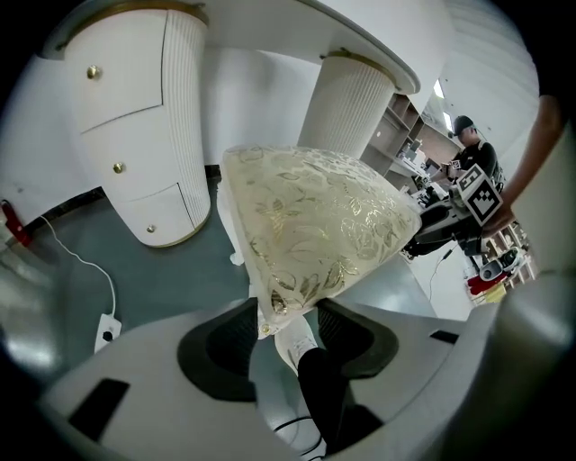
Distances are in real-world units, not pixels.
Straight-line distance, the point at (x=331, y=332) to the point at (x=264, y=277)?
approximately 2.2 in
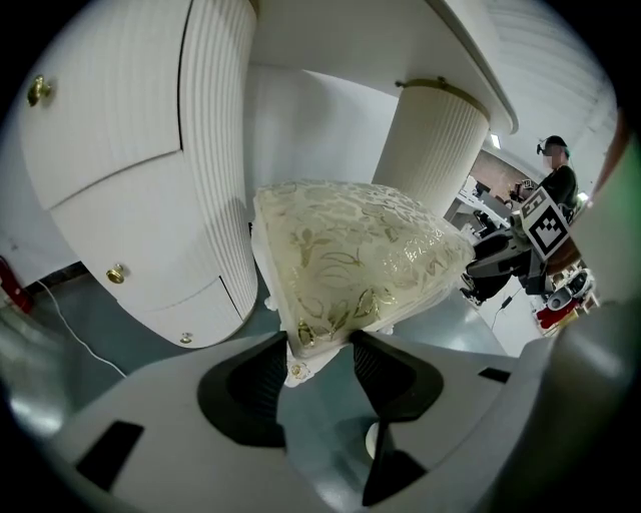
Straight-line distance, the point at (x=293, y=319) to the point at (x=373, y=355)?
approximately 2.0 in
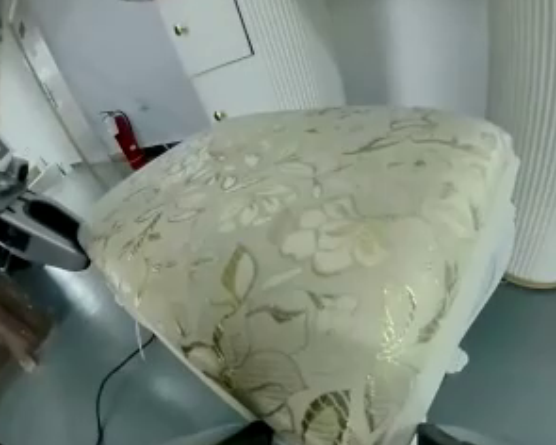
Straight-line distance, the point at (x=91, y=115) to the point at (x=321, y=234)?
approximately 125.9 in
